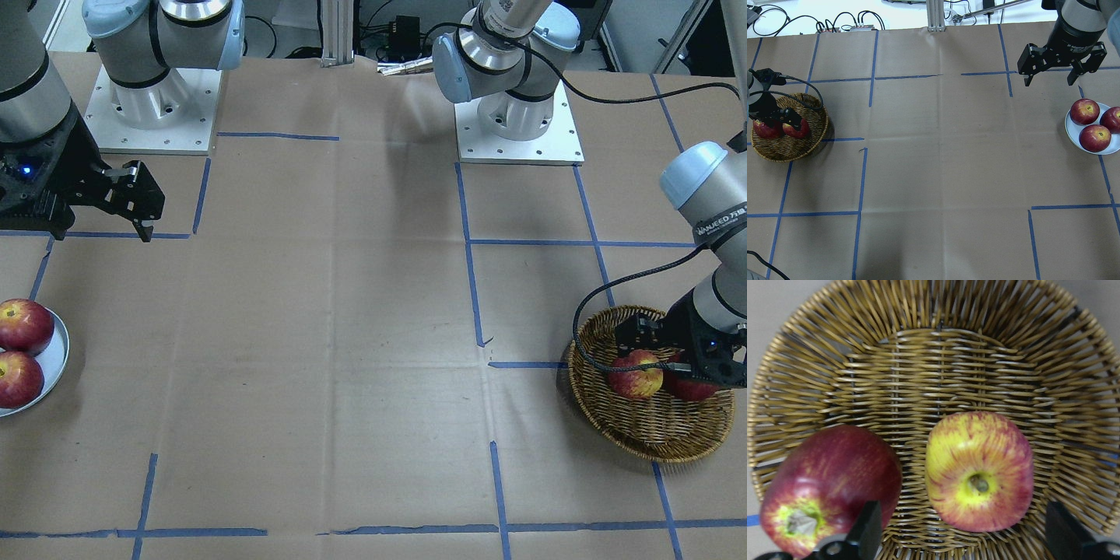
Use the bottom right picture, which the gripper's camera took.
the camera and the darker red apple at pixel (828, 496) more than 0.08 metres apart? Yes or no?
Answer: Yes
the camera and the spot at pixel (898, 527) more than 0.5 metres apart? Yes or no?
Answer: No
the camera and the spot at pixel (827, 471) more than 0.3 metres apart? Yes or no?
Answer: No
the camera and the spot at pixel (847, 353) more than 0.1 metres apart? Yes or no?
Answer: Yes
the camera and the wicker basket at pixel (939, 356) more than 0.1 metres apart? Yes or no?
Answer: Yes
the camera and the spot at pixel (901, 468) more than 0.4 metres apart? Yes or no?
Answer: No
